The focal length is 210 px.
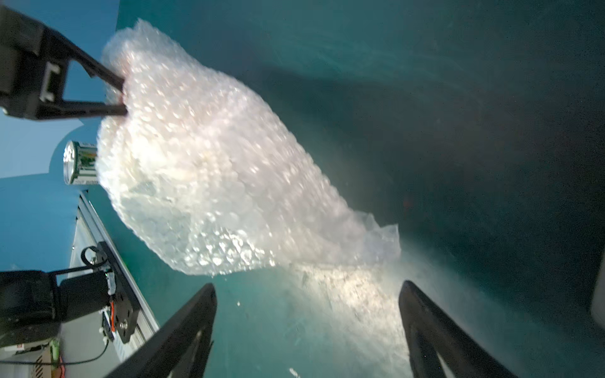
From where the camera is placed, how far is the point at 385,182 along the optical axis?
0.479ft

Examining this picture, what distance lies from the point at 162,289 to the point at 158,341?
1.002ft

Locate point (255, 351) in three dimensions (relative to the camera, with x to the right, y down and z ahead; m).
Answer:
(-0.045, 0.153, 0.205)

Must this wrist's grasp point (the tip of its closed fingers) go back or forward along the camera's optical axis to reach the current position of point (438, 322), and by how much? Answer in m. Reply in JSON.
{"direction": "back", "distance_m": 0.024}

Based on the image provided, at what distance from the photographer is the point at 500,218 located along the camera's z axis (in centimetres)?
11.4

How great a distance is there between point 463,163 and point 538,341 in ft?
0.292

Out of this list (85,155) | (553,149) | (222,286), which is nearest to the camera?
(553,149)

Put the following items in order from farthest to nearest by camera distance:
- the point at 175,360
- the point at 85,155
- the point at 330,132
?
the point at 85,155 > the point at 330,132 > the point at 175,360

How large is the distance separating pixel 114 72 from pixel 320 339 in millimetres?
271

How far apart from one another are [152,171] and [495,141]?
0.204 m

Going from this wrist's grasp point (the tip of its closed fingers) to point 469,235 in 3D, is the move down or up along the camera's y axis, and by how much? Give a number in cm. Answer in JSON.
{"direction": "up", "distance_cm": 2.1}

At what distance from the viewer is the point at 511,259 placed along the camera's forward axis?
0.111 meters

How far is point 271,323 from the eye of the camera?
0.195m

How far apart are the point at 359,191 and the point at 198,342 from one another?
12.2 centimetres

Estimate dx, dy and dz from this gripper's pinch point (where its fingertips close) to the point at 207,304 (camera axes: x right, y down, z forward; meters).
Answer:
(-0.041, -0.002, -0.005)

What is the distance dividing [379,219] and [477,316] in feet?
0.228

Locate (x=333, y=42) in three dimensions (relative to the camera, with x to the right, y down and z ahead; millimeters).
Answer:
(25, -105, 173)

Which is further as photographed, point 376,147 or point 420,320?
point 376,147

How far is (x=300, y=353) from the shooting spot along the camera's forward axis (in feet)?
0.580

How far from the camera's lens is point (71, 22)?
0.474 m

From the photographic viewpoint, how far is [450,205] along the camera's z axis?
12.6 centimetres

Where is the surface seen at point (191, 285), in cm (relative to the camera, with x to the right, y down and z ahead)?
(-14.2, 12.5, 27.1)

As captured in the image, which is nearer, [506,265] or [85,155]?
[506,265]

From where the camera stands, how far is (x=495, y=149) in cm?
11.6

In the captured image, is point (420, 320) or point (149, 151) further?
point (149, 151)

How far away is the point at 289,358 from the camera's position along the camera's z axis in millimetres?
182

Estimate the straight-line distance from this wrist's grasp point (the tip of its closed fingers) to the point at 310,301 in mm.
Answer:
90
